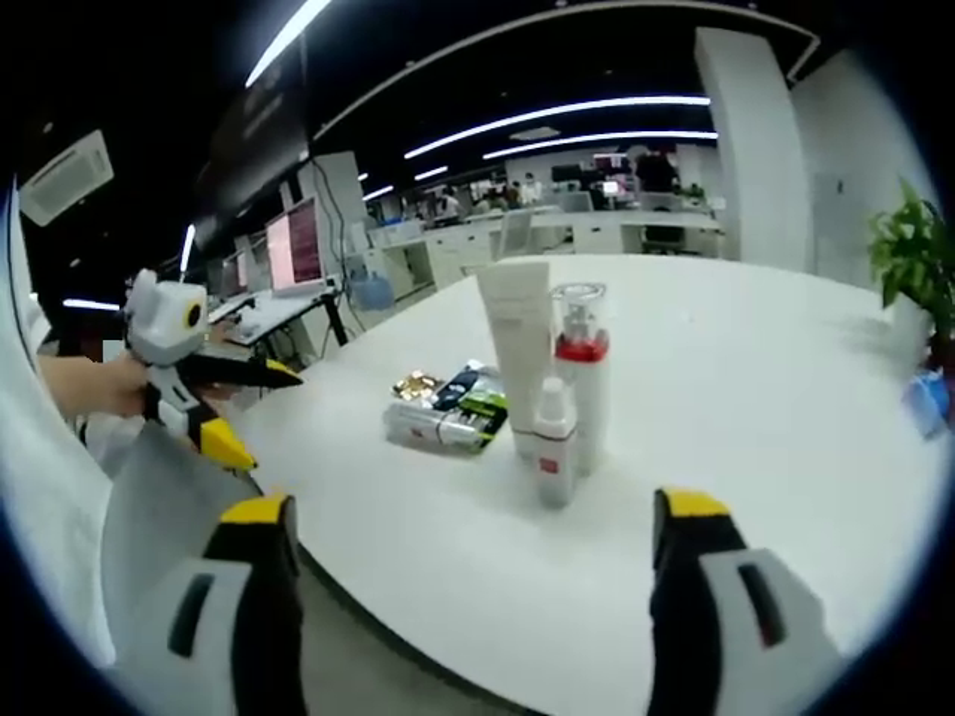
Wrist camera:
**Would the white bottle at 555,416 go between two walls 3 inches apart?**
yes

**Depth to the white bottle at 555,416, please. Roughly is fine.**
approximately 20 centimeters

